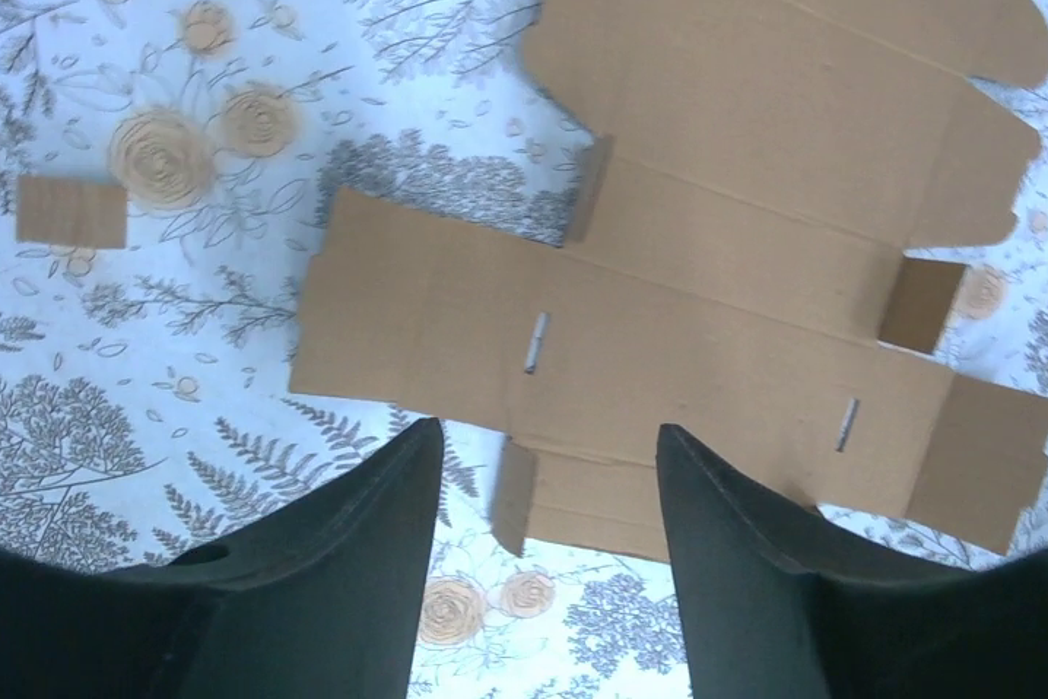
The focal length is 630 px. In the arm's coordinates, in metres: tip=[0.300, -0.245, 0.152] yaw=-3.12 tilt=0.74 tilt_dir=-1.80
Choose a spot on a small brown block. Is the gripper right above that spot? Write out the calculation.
Small brown block: at (70, 210)
Where the gripper would land: (487, 347)
Error right in the picture ~ -0.154 m
Error up in the picture ~ 0.058 m
Picture right, in the arm's axes = (cos(yaw), sin(yaw)) = (cos(-3.12), sin(-3.12)) = (-1.000, -0.022)
Picture up, in the arm's axes = (-sin(yaw), cos(yaw)) = (0.022, -1.000)
Move = error right * picture right + error up * picture up = -0.154 * (-1.000, -0.022) + 0.058 * (0.022, -1.000) = (0.155, -0.055) m
Goal = tip + move = (0.300, -0.245) + (0.155, -0.055) = (0.455, -0.300) m
Distance to move = sqrt(0.155**2 + (-0.055)**2) = 0.164 m
Lined up (within 0.02 m)? 0.164 >= 0.02, so no
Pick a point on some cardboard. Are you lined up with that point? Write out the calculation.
Cardboard: at (806, 151)
Where the gripper would land: (487, 347)
Error right in the picture ~ 0.157 m
Error up in the picture ~ 0.093 m
Picture right, in the arm's axes = (cos(yaw), sin(yaw)) = (cos(-3.12), sin(-3.12)) = (-1.000, -0.022)
Picture up, in the arm's axes = (-sin(yaw), cos(yaw)) = (0.022, -1.000)
Move = error right * picture right + error up * picture up = 0.157 * (-1.000, -0.022) + 0.093 * (0.022, -1.000) = (-0.155, -0.096) m
Goal = tip + move = (0.300, -0.245) + (-0.155, -0.096) = (0.145, -0.341) m
Distance to move = sqrt((-0.155)**2 + (-0.096)**2) = 0.182 m
Lined up (within 0.02 m)? 0.182 >= 0.02, so no
